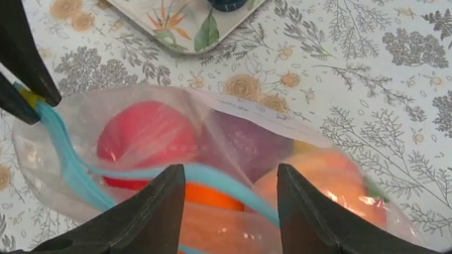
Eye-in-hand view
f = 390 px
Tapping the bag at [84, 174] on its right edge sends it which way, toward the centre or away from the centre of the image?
away from the centre

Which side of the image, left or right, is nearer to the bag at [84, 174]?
left

